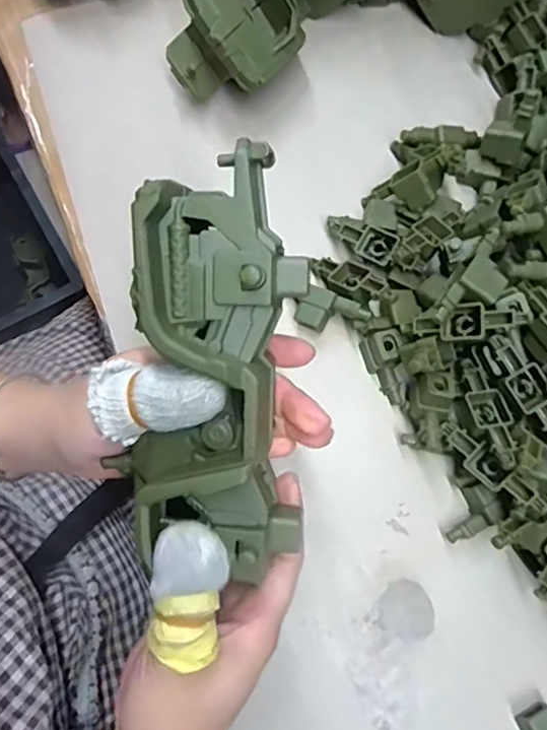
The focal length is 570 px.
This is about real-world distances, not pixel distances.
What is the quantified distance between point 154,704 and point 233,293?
0.564 ft

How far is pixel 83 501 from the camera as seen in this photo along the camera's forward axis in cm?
46.4

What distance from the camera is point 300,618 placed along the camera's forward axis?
1.102 feet

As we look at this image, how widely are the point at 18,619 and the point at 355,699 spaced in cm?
20.4

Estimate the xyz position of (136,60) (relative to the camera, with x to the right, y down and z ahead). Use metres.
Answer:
(-0.106, -0.232, 0.426)

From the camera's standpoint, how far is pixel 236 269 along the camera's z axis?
21.7 cm

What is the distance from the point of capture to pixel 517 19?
43.3 centimetres

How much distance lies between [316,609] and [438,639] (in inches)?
2.92

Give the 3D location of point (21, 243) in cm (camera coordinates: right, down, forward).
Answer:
(-48.8, -23.5, 105.1)

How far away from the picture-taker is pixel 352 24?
46.7 cm

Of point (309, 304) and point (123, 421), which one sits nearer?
point (123, 421)

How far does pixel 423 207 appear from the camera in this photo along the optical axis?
1.313 ft

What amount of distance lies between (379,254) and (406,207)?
0.043 metres

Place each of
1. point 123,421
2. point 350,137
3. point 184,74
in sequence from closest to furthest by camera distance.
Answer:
point 123,421 < point 184,74 < point 350,137

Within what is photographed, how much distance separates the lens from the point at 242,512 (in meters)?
0.239

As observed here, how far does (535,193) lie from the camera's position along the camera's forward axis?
1.172ft

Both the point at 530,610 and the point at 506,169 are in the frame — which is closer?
the point at 530,610

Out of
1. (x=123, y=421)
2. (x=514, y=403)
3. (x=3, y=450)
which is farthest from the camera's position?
(x=514, y=403)

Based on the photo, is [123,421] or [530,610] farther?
[530,610]

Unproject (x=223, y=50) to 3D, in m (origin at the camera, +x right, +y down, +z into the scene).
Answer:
(-0.033, -0.202, 0.365)

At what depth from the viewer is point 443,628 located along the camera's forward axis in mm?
346

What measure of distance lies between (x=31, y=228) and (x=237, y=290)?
0.977 metres

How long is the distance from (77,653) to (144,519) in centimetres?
25.8
